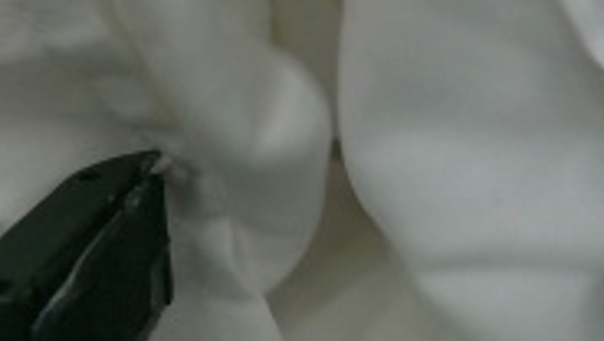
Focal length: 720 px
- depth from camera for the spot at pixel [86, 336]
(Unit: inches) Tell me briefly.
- The estimated depth of the spot at pixel [86, 336] from the camera is 3.0 inches.
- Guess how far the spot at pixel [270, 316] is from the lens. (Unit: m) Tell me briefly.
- Seen from the camera, the spot at pixel [270, 316] lies at a depth of 0.097 meters.
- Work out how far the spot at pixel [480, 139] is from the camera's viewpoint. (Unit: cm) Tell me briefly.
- The camera is separated from the spot at pixel [480, 139] by 8.9 centimeters.
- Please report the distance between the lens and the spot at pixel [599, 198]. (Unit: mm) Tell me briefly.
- The distance from the camera to the spot at pixel [599, 198] is 89 millimeters.
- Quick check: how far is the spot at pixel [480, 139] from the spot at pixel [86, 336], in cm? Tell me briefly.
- From the spot at pixel [480, 139] to the spot at pixel [86, 336] it is 5.1 centimeters.
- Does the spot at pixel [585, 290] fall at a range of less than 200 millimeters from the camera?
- Yes
